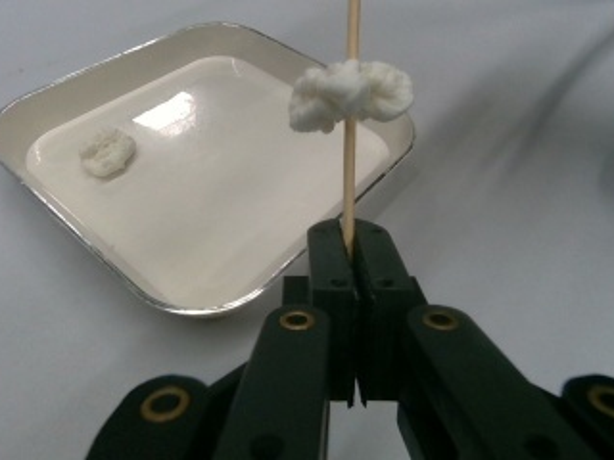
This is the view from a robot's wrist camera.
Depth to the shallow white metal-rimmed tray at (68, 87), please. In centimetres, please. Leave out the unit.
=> 20
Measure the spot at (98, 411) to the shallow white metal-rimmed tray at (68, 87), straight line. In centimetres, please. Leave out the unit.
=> 15
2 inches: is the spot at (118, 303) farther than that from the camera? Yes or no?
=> Yes.
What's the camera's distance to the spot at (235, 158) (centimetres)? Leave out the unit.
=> 20
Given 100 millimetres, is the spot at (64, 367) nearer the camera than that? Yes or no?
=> No.
